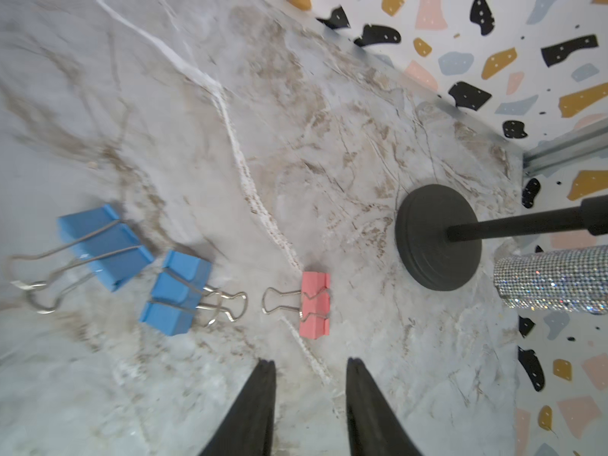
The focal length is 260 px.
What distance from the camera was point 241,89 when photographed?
241 mm

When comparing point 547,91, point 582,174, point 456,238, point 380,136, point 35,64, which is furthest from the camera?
point 582,174

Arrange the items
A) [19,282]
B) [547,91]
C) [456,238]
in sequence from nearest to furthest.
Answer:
1. [19,282]
2. [456,238]
3. [547,91]

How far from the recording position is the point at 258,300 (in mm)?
217

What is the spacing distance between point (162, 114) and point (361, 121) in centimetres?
19.4

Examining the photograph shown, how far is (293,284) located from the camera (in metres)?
0.229

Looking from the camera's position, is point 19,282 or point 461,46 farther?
point 461,46

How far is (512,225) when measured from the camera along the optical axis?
211mm

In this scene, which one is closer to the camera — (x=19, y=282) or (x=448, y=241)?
(x=19, y=282)

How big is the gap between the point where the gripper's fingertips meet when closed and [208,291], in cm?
13.6

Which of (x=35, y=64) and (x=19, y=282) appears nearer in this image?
(x=19, y=282)

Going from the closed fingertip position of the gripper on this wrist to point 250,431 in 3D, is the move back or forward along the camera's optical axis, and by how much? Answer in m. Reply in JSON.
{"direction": "back", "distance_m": 0.031}

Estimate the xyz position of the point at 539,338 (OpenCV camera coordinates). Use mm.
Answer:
(330, 144, 349)

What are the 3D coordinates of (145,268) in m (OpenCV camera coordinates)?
(-0.118, 0.028, 0.195)

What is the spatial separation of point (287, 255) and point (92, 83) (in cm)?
19.9

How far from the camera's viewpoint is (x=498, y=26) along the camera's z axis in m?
0.267

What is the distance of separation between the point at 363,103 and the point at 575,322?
0.376 metres

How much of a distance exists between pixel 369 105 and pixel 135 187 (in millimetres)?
244

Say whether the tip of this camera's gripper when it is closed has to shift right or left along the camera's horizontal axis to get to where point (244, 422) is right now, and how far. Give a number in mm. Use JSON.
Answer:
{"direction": "left", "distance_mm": 19}

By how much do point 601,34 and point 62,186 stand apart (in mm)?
504

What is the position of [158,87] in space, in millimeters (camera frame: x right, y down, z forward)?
(-122, -110, 217)

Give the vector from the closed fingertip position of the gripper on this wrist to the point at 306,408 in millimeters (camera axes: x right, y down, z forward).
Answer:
(-1, 91, 120)

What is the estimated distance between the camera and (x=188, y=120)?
0.725 feet

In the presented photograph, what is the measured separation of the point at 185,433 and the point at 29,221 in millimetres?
174

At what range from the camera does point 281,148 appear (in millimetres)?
245

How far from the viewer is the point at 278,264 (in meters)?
0.227

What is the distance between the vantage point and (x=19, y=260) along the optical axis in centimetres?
17.3
